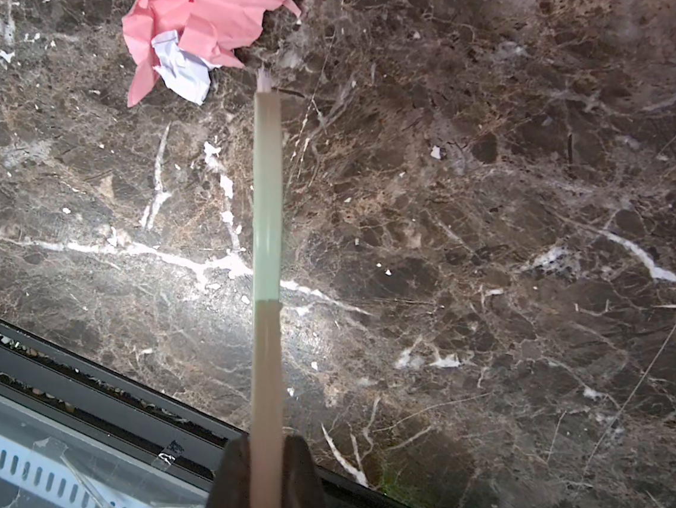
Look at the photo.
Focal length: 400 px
Q: What's the distance to the spot at pixel x=582, y=166 from the camera position, in cm? Format: JSON
A: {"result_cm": 28}
Q: What's the distance to the spot at pixel x=187, y=324 from the camera position, in cm? Format: JSON
A: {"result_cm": 28}
Q: What's the distance to the spot at pixel x=537, y=295 from the camera position, in cm? Format: JSON
A: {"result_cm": 30}
Q: What's the distance to the spot at pixel x=459, y=241 from the camera position, in cm? Format: JSON
A: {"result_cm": 28}
